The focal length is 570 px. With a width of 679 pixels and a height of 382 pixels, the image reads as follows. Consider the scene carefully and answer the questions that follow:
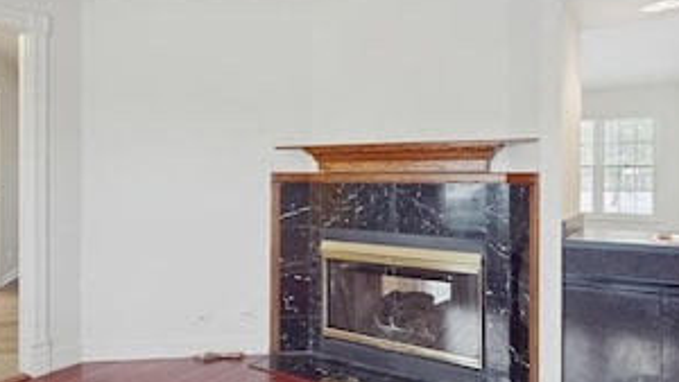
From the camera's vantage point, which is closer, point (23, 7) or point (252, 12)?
point (23, 7)

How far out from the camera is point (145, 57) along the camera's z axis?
144 inches

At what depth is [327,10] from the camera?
154 inches

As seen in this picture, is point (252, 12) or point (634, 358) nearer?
point (634, 358)

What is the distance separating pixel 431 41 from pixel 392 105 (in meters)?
0.45

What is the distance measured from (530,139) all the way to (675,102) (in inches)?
239

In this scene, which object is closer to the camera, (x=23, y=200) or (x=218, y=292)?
(x=23, y=200)

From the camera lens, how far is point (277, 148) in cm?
387

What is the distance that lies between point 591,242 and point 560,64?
2.95 feet

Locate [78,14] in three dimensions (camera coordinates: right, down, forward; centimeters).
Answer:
(-173, -116, 346)

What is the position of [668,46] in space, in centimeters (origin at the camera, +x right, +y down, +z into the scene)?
(321, -148, 639)

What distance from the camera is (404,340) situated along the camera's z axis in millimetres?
3700

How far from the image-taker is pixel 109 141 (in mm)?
3588

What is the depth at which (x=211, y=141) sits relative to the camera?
3818 millimetres

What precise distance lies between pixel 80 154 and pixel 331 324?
2.02m

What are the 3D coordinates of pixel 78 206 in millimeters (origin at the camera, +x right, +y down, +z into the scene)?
(-1735, 103, 3510)

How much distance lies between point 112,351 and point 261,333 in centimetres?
102

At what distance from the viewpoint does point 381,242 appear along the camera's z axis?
370 centimetres

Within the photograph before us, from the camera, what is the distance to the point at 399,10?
3.70m

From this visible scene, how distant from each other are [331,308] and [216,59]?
73.6 inches

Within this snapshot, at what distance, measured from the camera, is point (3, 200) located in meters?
5.83
